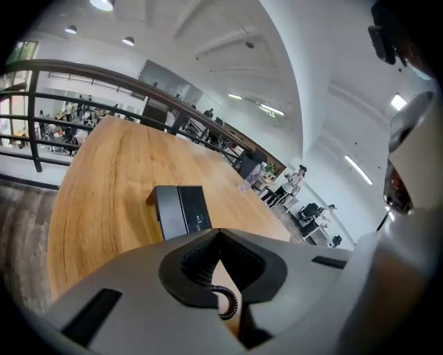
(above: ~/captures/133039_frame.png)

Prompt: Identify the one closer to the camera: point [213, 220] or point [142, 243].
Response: point [142, 243]

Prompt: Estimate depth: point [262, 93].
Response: about 350.1 cm

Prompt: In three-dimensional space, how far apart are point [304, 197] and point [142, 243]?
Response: about 501.1 cm

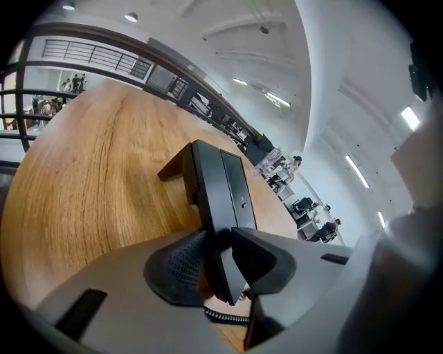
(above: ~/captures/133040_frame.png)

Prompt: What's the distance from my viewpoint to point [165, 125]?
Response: about 28.4 cm

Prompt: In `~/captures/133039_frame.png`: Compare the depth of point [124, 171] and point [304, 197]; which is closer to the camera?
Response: point [124, 171]

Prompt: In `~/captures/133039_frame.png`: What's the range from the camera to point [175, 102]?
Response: about 63.6 cm

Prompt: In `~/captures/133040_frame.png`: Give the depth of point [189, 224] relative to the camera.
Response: about 14.0 cm

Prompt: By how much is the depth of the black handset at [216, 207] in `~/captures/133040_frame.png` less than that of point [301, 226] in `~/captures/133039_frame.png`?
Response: 331.4 cm

